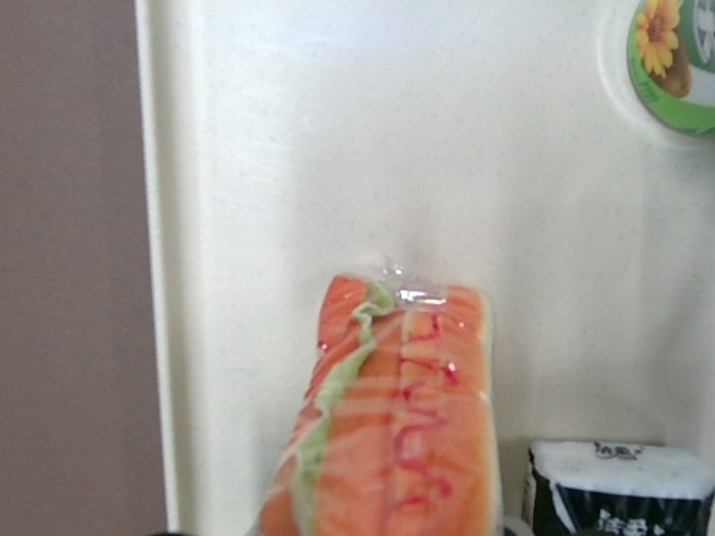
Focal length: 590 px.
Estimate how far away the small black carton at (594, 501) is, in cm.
16.9
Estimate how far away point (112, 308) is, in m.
0.181
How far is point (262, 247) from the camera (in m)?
0.179
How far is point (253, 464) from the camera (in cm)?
19.0
